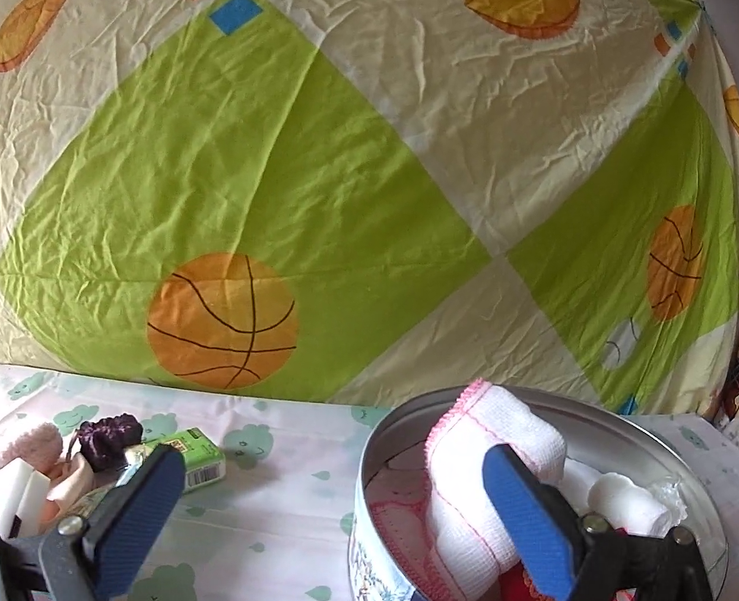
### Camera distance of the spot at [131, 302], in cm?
About 29 centimeters

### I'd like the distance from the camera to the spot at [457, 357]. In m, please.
About 0.37 meters

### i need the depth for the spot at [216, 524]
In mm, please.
About 188 millimeters

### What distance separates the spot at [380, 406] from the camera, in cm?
About 38 centimeters

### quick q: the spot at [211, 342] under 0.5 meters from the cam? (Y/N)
Y

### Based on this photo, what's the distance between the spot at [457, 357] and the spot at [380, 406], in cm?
About 10 centimeters

